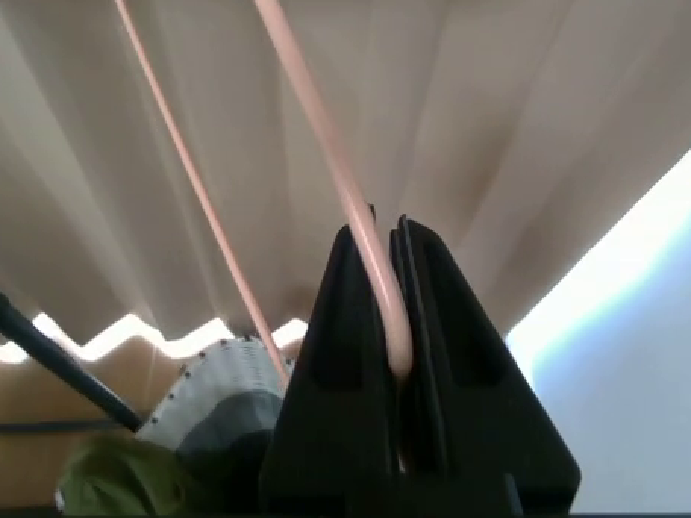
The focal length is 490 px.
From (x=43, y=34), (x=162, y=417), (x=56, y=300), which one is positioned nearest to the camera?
(x=43, y=34)

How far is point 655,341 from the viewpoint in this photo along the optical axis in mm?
674

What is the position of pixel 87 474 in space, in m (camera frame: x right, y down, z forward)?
(-0.271, 0.227, 0.516)

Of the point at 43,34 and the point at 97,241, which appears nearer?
the point at 43,34

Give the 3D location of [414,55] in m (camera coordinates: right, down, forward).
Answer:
(0.080, -0.238, 0.568)

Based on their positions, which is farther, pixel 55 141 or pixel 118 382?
pixel 118 382

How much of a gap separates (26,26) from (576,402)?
91.4 centimetres

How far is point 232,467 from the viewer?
0.80 meters

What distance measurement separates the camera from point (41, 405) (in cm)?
98.6

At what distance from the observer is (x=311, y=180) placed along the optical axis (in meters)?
0.73

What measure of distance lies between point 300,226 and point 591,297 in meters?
0.49

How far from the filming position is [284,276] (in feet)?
3.06

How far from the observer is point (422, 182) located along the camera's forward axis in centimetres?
79.7

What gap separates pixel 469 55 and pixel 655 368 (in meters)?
0.50

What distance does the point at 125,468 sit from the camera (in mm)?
546

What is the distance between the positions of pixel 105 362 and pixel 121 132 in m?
0.63

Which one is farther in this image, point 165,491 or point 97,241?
point 97,241

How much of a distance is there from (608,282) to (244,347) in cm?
56.0

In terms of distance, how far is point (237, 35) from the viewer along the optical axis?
0.51 m

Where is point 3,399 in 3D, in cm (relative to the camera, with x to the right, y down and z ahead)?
(-68.6, 28.2, 98.5)

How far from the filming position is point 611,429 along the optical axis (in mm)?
753

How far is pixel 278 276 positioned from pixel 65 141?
438 millimetres

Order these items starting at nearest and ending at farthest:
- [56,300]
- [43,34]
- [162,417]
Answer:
1. [43,34]
2. [162,417]
3. [56,300]
